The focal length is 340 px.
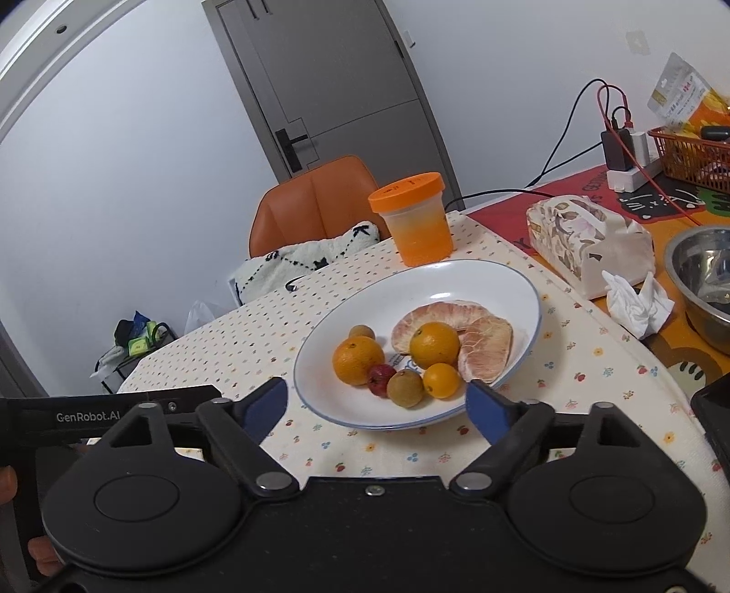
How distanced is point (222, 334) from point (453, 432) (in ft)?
1.449

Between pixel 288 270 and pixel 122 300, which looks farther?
pixel 122 300

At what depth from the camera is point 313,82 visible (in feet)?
4.793

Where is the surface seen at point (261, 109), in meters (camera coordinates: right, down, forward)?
(-0.576, -0.976, 1.471)

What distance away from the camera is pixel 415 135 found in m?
1.662

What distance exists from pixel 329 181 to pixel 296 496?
1.019 m

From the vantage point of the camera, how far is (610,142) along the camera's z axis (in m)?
0.404

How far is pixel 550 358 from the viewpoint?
0.749ft

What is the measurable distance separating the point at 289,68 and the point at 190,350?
1552 millimetres

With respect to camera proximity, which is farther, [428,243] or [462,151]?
[462,151]

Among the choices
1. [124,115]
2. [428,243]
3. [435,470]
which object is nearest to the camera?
[435,470]

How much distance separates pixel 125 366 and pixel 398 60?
246.2 cm

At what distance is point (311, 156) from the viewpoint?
161.8 cm

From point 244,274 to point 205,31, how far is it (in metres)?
1.473

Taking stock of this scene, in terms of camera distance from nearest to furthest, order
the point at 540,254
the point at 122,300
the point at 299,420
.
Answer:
the point at 299,420 → the point at 540,254 → the point at 122,300

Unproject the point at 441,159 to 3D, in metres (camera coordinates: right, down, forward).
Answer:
(0.364, -0.777, 1.736)

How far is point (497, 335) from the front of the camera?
0.244 m

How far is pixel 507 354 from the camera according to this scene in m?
0.230

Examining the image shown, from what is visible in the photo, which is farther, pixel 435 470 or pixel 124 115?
pixel 124 115

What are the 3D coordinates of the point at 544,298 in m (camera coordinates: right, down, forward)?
(0.154, -0.003, 0.284)

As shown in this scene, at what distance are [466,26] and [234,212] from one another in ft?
4.666

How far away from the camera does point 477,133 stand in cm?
129.4

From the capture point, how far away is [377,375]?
25.4cm
